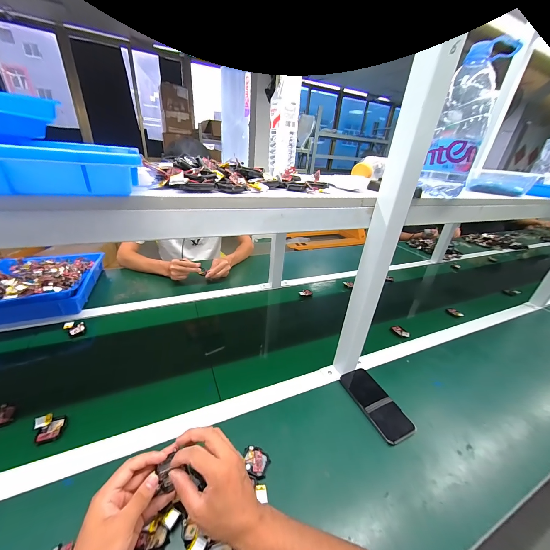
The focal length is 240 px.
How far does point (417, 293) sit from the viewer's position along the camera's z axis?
127.2 centimetres

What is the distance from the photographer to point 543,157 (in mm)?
948

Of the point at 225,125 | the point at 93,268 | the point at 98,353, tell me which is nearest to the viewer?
the point at 225,125

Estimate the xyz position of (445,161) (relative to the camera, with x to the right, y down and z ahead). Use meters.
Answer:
(0.313, -0.209, 0.433)

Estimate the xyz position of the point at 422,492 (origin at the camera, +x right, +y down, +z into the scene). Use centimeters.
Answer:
(23.9, 35.3, 38.2)

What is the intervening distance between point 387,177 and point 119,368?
4.161 feet

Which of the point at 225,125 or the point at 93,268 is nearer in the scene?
the point at 225,125

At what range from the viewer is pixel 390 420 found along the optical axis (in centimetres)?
47.4

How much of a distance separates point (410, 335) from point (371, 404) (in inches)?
11.27

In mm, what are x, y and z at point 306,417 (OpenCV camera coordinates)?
(63, 285, 471)

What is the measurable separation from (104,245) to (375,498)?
7.696ft

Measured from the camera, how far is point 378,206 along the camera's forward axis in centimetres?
41.0

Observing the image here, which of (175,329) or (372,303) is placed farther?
(175,329)

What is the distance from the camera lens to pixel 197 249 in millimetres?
1099

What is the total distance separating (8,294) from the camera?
0.573 meters

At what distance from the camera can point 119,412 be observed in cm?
48.4

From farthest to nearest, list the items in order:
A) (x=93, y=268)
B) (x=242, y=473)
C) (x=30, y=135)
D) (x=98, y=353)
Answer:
1. (x=98, y=353)
2. (x=93, y=268)
3. (x=30, y=135)
4. (x=242, y=473)

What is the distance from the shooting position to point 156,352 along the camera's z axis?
1143mm

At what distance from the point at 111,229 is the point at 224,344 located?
39.86 inches

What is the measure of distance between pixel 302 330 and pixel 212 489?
64.8 centimetres

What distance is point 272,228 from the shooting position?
0.360m

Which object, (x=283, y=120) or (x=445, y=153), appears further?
(x=283, y=120)

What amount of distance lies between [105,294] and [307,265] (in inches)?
55.29
